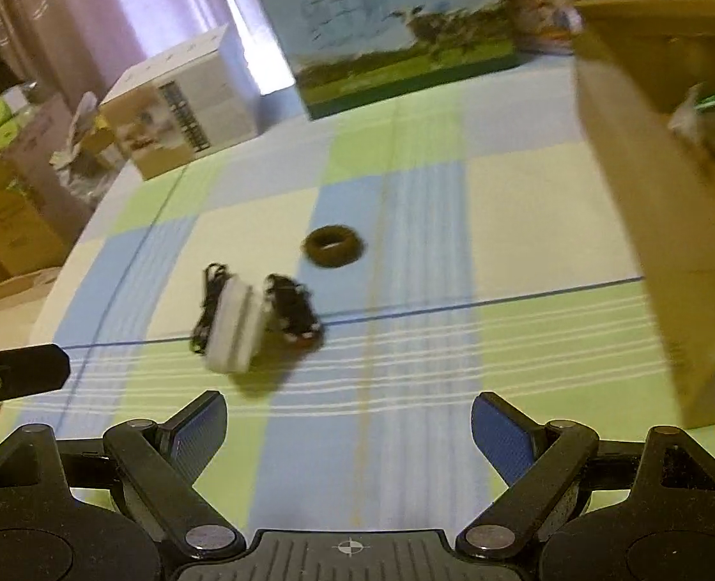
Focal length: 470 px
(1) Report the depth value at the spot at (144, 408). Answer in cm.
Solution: approx. 35.5 centimeters
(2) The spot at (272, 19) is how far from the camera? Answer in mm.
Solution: approx. 474 millimeters
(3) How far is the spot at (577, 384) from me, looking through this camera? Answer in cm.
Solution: approx. 26.6 centimeters
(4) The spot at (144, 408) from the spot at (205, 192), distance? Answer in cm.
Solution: approx. 28.4 centimeters
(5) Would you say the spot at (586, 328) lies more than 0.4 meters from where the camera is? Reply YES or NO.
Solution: NO
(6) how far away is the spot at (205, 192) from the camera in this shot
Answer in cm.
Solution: approx. 54.3 centimeters
